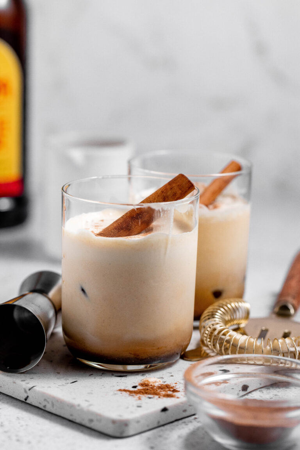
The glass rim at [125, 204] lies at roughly 55.2 centimetres from the camera.
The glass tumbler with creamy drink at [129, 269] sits 56.0 centimetres from the camera.
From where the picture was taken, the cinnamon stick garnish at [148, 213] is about 56.1 centimetres away.
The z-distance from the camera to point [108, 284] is 56.2 centimetres.
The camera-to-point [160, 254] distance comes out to 56.5 centimetres.
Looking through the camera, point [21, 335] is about 59.0 centimetres away.
